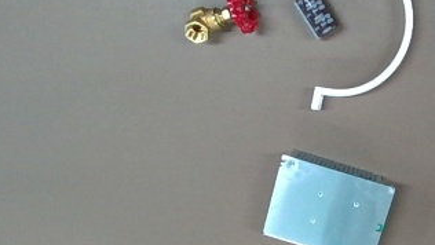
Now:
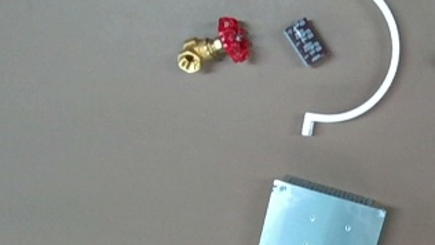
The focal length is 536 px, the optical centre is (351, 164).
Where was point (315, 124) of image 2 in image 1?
[325, 98]
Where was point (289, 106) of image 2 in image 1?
[298, 79]
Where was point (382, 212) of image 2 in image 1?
[391, 189]
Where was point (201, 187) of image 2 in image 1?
[208, 161]
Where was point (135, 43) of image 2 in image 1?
[141, 11]
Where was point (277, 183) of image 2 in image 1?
[285, 158]
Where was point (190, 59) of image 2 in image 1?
[197, 29]
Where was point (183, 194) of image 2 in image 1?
[189, 168]
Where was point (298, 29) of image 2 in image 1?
[308, 0]
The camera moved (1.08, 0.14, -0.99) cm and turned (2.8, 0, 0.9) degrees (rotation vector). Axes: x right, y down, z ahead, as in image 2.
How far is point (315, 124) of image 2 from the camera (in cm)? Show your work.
Same point in image 1: (325, 98)
Lens distortion: small
Without the rotation = (325, 98) rotated by (-2.8, 0, -0.9) degrees = (324, 125)
Parallax in x = 324 - 315 = 9 px, too small to triangulate
Depth ≈ 62.0 cm
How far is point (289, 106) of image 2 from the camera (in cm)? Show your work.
Same point in image 1: (298, 79)
Lens distortion: small
Without the rotation = (298, 79) rotated by (-2.8, 0, -0.9) degrees = (297, 107)
Parallax in x = 297 - 289 = 8 px, too small to triangulate
Depth ≈ 61.9 cm
